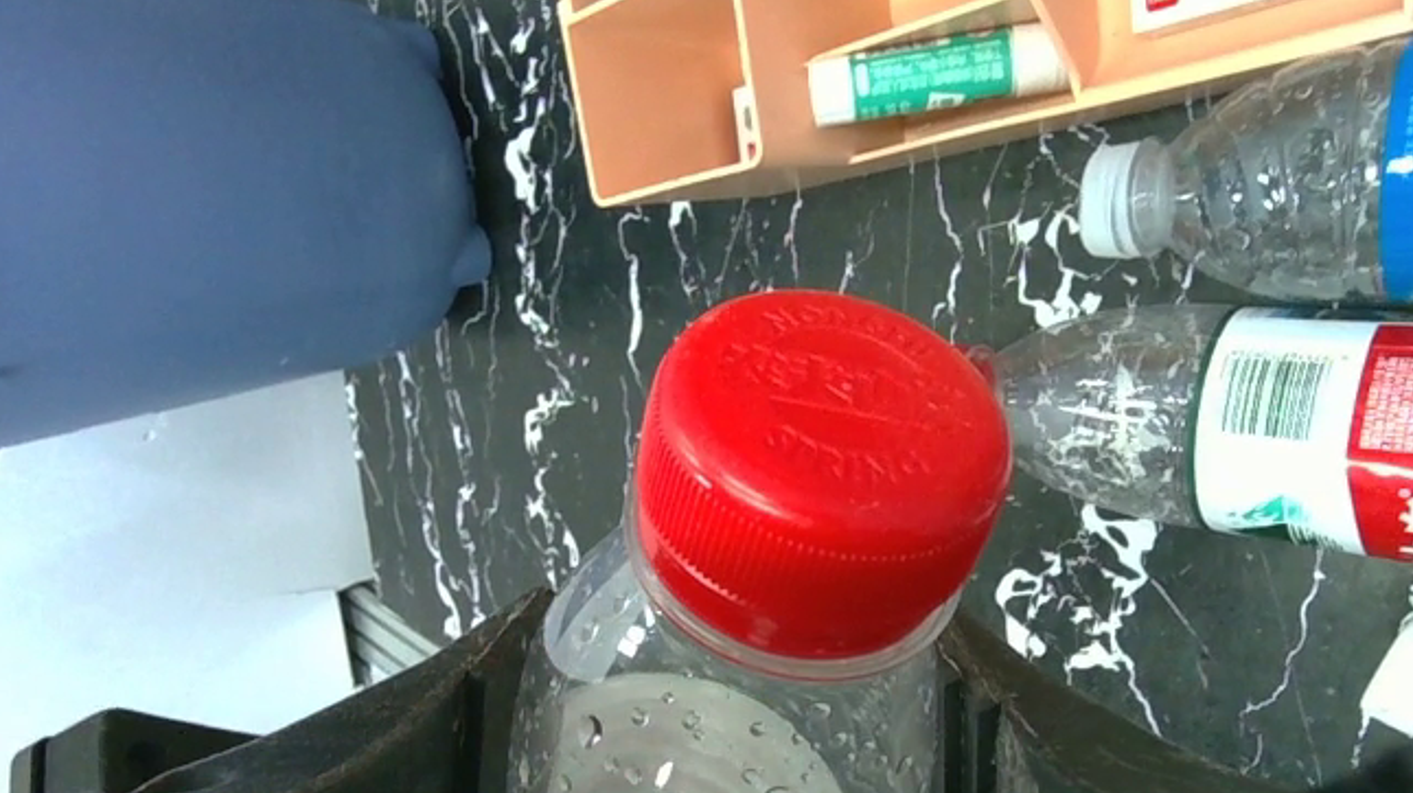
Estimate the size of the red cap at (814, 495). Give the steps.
Real size ~ 4.0 cm
Endpoints: (775, 654), (863, 301)
Apparent size = sqrt((863 - 775)**2 + (654 - 301)**2) = 364 px
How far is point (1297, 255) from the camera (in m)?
0.23
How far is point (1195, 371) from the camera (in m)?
0.25
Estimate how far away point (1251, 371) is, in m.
0.24
